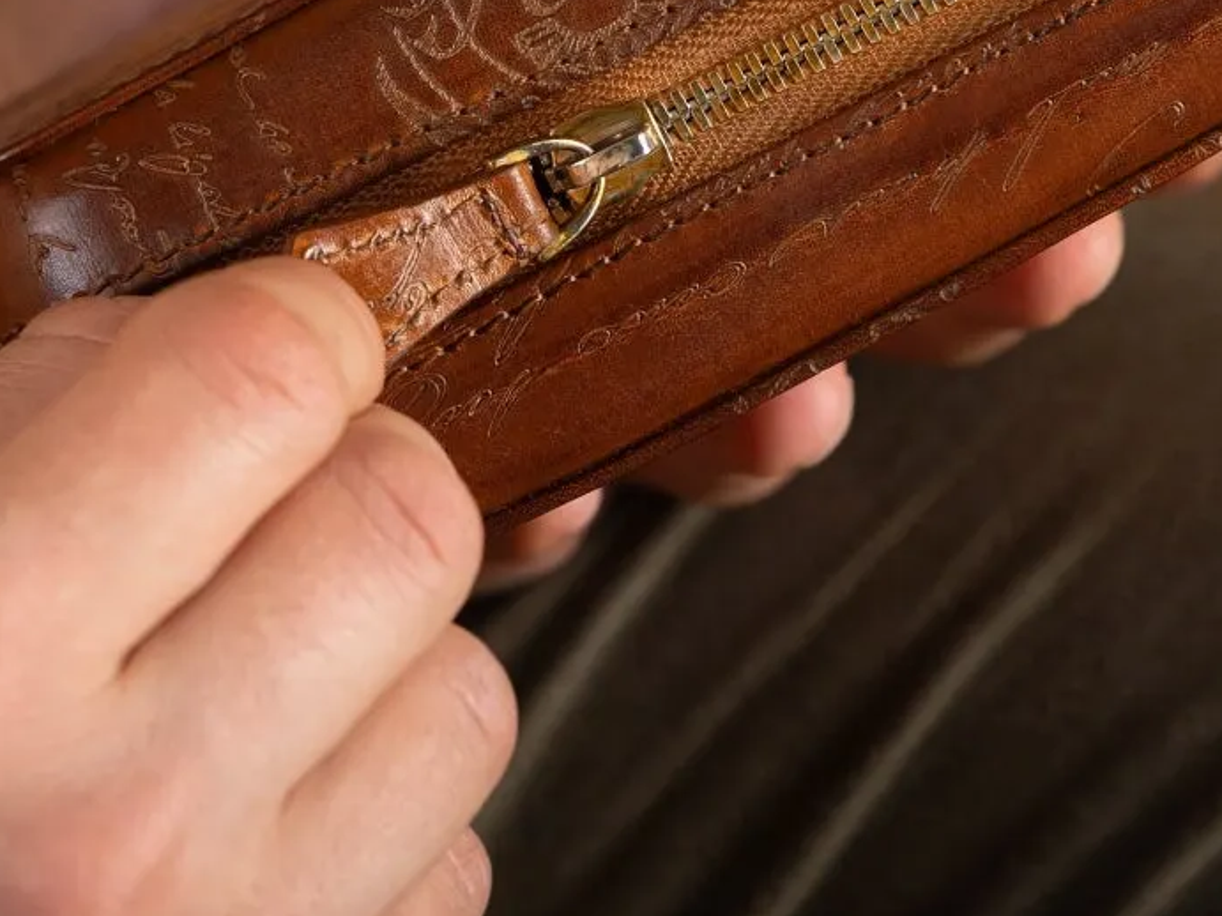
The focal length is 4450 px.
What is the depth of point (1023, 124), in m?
0.462
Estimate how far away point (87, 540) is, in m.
0.405
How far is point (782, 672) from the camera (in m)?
0.545
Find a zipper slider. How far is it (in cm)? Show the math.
Pixel: (488, 223)
Opposite edges: (351, 285), (669, 133)
Span in pixels = sqrt((669 - 351)**2 + (285 - 133)**2) = 352 px
Real span ~ 3.6 cm
Depth = focal length * real span / span in pixels = 4450 * 3.6 / 352 = 45.5 cm
